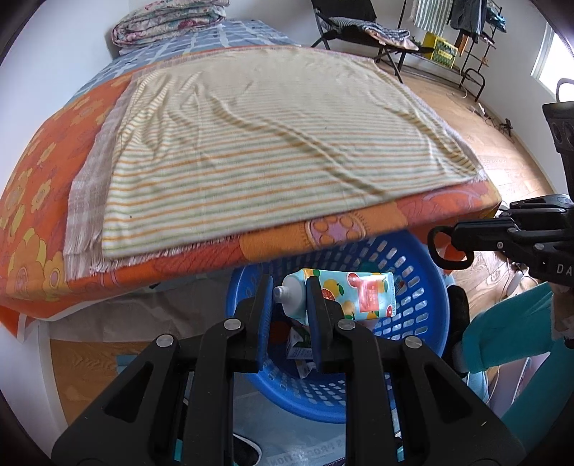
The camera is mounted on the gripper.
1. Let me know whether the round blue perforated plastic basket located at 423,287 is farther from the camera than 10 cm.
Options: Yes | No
Yes
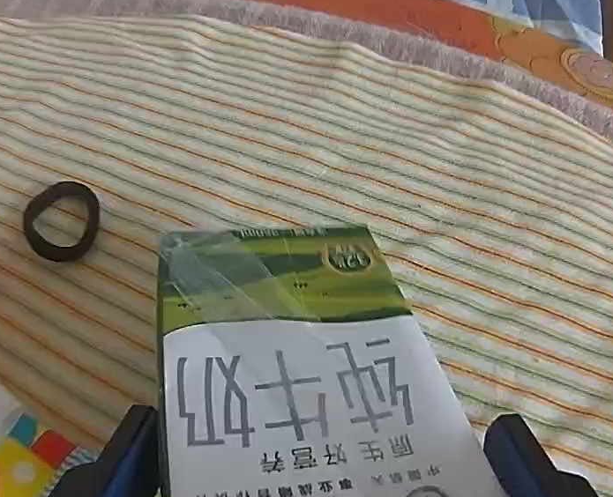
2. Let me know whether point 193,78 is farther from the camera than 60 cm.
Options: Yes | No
No
